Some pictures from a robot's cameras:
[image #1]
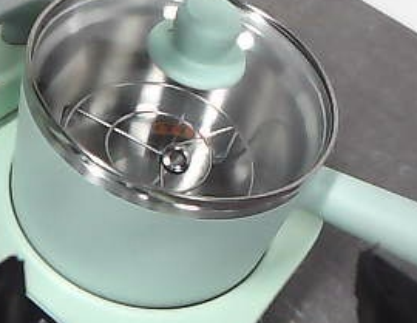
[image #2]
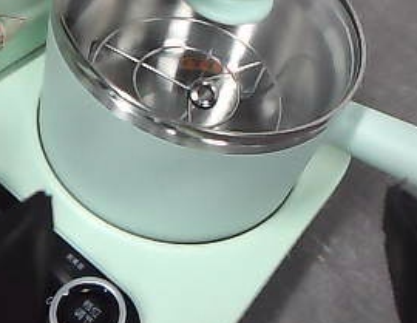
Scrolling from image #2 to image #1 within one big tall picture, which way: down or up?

up

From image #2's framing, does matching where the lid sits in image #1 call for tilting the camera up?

yes

